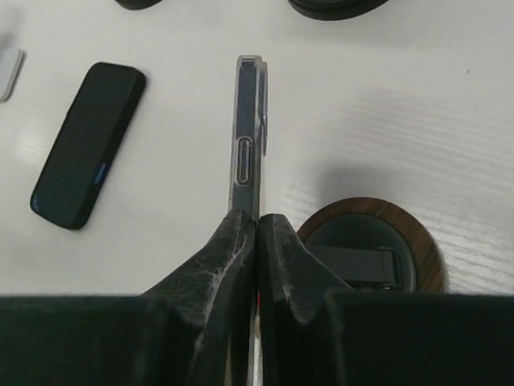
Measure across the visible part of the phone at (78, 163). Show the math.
Real span ≈ 15.0 cm
Edges: (52, 223), (121, 66)
Span in the image = √((121 − 52)² + (223 − 66)²) = 171 px
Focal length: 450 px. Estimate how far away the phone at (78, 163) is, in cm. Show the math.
Distance = focal length × real span / span in the image = 450 × 15.0 / 171 = 39.5 cm
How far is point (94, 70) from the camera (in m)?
0.423
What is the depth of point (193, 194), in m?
0.333
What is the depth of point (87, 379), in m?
0.030
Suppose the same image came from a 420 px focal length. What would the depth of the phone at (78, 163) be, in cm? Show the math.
Distance = focal length × real span / span in the image = 420 × 15.0 / 171 = 36.8 cm
